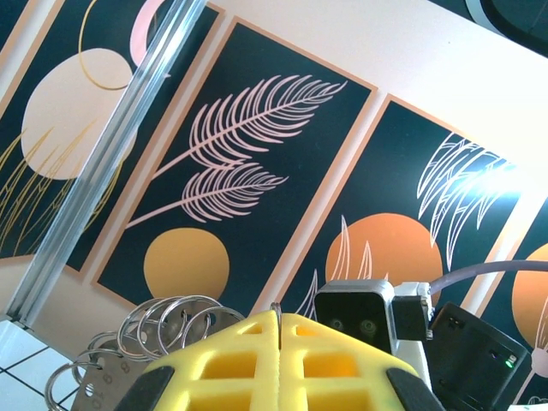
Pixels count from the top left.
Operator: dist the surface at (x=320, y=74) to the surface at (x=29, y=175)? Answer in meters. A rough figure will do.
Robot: approx 0.55 metres
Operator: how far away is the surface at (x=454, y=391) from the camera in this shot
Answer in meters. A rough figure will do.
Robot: The depth is 0.22 metres.
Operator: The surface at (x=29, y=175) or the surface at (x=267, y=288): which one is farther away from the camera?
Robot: The surface at (x=267, y=288), I'd say.
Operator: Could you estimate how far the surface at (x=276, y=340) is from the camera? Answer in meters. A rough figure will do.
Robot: Roughly 0.07 metres.
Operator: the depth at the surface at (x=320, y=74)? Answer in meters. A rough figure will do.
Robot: I'd estimate 0.67 metres.
